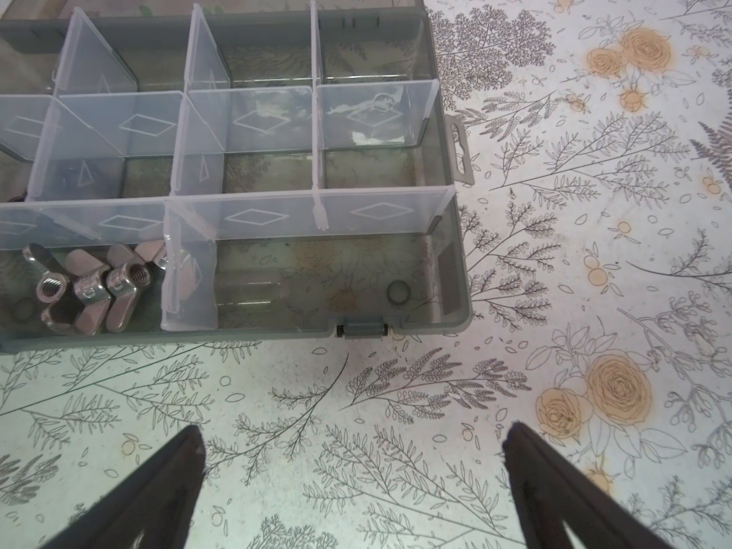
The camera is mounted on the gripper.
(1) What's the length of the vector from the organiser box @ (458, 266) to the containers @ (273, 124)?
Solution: Estimated: 14cm.
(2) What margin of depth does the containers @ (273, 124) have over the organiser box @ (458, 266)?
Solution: That's about 3cm.
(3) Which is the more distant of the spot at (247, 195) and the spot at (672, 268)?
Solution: My answer is the spot at (672, 268).
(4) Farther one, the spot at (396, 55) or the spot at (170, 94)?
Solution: The spot at (396, 55) is further.
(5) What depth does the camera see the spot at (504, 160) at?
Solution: The depth is 23cm.
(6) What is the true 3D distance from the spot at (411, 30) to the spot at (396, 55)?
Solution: Somewhere around 2cm.
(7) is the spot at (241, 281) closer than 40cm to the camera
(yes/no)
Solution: Yes.
